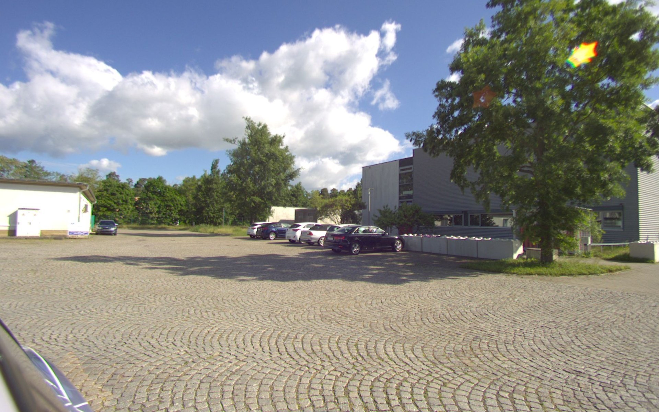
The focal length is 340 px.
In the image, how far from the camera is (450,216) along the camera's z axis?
98.7 ft

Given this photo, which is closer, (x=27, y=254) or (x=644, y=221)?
(x=27, y=254)

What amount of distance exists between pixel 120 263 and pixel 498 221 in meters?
29.4

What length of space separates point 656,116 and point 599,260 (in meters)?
7.32

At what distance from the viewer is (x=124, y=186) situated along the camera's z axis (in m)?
73.4

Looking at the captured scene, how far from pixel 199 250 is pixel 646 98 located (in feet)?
68.1

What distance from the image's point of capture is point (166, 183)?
79651mm

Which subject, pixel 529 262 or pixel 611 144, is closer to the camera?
pixel 611 144

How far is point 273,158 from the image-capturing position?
34320 millimetres

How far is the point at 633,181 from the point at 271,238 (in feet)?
74.0

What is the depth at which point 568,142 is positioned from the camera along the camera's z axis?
11816 mm

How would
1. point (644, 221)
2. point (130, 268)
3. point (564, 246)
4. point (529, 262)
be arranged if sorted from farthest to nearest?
point (644, 221) > point (529, 262) > point (130, 268) > point (564, 246)

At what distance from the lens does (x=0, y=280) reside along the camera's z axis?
8810 millimetres

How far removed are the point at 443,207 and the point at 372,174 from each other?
10.6 meters

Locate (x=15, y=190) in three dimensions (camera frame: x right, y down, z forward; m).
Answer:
(-22.84, -1.05, 25.30)

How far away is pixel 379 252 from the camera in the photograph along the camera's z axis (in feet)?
57.2

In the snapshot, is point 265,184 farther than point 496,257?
Yes

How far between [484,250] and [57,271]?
16.4m

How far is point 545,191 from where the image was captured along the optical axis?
10.9 meters

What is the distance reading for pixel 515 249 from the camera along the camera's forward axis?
1407 centimetres

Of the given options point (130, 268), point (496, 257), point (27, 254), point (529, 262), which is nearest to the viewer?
point (130, 268)

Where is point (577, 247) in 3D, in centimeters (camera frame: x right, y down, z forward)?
(836, 136, 1131)

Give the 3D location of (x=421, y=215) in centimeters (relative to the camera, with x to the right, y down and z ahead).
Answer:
(770, 85, 2726)
